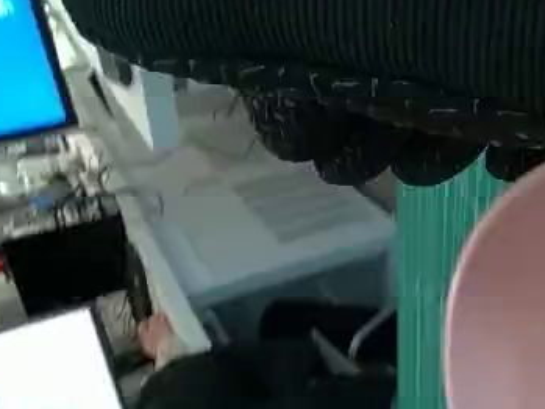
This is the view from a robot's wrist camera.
Please tell me the depth of point column 477, row 373 as seen from the camera.
[a] 7.7 inches
[b] 4.4 inches
[c] 2.5 inches
[d] 1.4 inches
-> [a]
From where the camera sits, does point column 466, row 359 lie nearer than point column 480, row 197?
[a] No
[b] Yes
-> [b]
Is point column 388, row 401 located more distant from the camera compared to point column 530, row 275?
[a] Yes
[b] No
-> [a]
Measure how far point column 480, row 197 and point column 511, row 295 are from each other.
[a] 7.2 inches
[b] 27.4 inches
[c] 3.7 inches
[d] 14.0 inches
-> [a]
distance camera point column 480, row 252
[a] 13.0 inches
[b] 7.0 inches
-> [b]
Is the gap between the camera and point column 511, row 295 smaller than 10 inches?
[a] No
[b] Yes
-> [b]
How far are point column 480, row 252 and point column 477, row 373 from each other?
[a] 3.8 inches
[b] 7.8 inches
[c] 0.9 inches
[d] 1.8 inches
-> [d]
